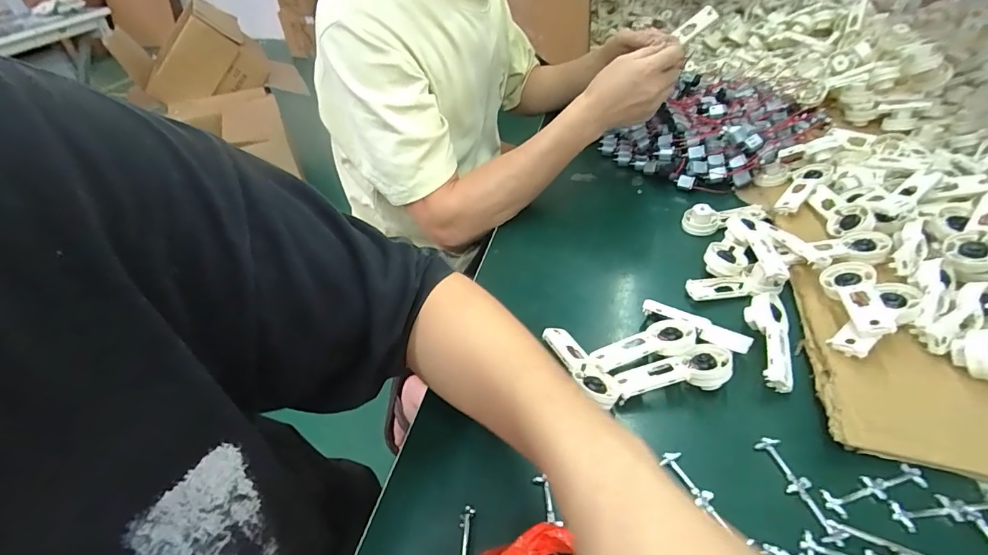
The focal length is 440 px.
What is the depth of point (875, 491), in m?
0.297
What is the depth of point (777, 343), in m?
0.370
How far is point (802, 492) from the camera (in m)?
0.302
